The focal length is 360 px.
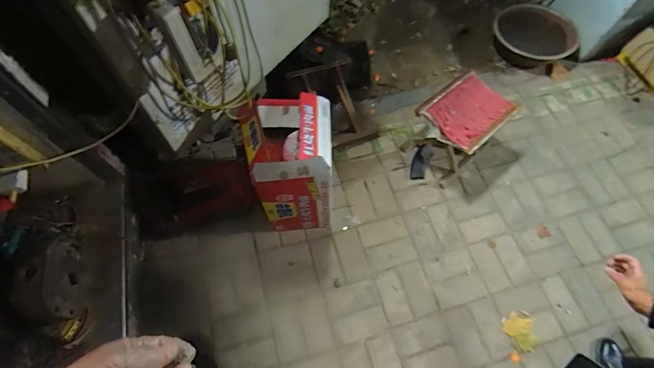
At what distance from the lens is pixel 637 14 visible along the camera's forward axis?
153.5 cm

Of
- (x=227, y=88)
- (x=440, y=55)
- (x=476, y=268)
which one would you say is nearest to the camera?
(x=227, y=88)

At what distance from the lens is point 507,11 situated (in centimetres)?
187.5

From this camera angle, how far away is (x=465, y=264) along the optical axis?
135.1cm

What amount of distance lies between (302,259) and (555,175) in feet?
3.68

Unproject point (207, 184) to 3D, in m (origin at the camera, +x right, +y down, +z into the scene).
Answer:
(-0.442, 0.001, 1.333)

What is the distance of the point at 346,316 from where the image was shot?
1264 mm

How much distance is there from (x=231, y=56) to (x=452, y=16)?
60.38 inches

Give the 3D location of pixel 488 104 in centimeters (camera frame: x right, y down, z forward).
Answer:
(61.1, -30.0, 133.1)

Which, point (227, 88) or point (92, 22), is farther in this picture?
point (227, 88)

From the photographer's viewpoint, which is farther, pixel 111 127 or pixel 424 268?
pixel 424 268

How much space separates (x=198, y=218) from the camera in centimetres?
130.0

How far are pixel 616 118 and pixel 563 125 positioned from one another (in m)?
0.29

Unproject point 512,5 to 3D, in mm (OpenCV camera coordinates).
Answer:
(998, -962, 1879)

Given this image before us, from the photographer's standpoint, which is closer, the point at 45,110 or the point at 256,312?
the point at 45,110

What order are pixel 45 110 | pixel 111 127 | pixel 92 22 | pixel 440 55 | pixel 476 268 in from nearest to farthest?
pixel 92 22, pixel 45 110, pixel 111 127, pixel 476 268, pixel 440 55

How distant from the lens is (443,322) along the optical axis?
1.26 metres

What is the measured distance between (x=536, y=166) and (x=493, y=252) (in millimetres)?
454

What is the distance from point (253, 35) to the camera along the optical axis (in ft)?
3.83

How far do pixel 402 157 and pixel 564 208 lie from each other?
26.76 inches

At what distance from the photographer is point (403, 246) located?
1.39 meters

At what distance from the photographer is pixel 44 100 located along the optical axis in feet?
2.77

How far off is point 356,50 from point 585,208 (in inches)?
48.65
